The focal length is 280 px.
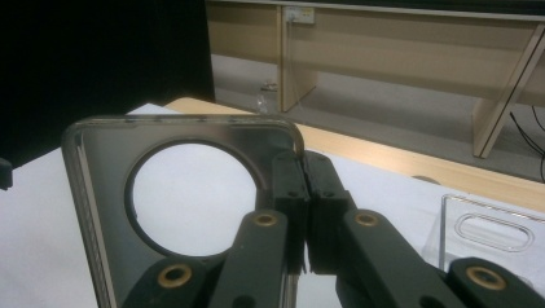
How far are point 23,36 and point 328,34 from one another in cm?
131.6

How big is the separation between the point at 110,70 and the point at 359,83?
1.89 metres

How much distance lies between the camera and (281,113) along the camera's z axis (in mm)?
1936

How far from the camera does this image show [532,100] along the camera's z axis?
128.2 cm

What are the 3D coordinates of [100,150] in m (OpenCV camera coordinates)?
(-0.076, -0.001, 0.124)

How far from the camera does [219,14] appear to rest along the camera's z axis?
70.78 inches

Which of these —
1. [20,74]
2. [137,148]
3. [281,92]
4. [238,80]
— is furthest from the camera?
[238,80]

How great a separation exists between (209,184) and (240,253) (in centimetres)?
33.5

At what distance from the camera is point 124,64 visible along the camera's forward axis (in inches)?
47.95

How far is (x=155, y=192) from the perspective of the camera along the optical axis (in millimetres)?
371

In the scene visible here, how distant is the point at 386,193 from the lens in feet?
1.18

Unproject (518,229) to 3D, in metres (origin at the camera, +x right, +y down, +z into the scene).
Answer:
(0.203, 0.062, 0.230)

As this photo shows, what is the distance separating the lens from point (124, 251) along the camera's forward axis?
0.474ft

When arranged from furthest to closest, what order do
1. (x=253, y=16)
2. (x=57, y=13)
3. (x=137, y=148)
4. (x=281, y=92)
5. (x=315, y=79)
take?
(x=315, y=79) > (x=281, y=92) > (x=253, y=16) > (x=57, y=13) > (x=137, y=148)

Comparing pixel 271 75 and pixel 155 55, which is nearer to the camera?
pixel 155 55

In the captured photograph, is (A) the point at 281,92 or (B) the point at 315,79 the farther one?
(B) the point at 315,79

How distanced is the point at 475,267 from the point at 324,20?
1.67m

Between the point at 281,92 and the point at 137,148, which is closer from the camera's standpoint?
the point at 137,148

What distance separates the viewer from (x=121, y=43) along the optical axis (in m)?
1.18

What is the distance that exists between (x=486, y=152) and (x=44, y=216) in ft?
6.01

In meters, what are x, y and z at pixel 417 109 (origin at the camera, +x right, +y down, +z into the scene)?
(1.035, -0.319, 1.997)

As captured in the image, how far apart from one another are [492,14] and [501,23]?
127 millimetres

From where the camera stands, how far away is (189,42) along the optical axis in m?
1.37
